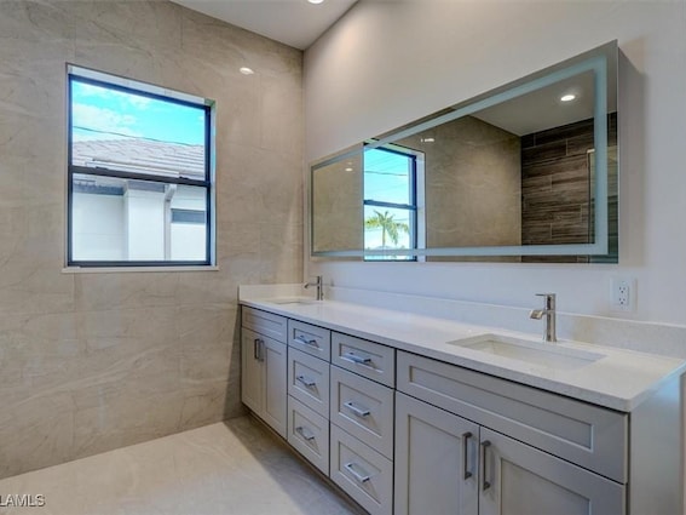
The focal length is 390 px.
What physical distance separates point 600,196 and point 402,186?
1135 millimetres

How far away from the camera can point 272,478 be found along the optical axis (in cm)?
219

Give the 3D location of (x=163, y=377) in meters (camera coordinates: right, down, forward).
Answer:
(-1.24, 0.83, 2.71)

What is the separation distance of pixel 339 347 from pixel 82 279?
171 cm

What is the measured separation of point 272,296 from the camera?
315 centimetres

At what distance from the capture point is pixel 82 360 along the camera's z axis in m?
2.44

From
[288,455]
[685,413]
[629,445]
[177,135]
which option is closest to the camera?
[629,445]

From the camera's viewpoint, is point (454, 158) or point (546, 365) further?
point (454, 158)

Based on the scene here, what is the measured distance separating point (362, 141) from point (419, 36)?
73 cm

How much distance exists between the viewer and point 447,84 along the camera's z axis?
6.84ft

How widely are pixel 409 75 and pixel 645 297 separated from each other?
1.69 m

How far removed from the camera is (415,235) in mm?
2283

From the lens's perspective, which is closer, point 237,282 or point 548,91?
point 548,91

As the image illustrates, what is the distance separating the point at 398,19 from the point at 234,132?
1.42m

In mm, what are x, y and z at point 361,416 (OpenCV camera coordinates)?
(83, 720, 1762)

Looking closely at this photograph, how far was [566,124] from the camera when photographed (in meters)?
1.57

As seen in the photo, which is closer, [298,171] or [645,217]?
[645,217]

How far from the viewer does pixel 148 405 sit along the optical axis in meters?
2.65

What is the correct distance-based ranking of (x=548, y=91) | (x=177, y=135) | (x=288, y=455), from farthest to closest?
1. (x=177, y=135)
2. (x=288, y=455)
3. (x=548, y=91)

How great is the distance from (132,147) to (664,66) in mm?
2946

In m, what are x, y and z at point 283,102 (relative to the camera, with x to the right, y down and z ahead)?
(-0.49, -1.29, 3.24)

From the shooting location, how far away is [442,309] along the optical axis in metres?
2.08

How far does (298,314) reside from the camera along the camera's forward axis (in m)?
2.27
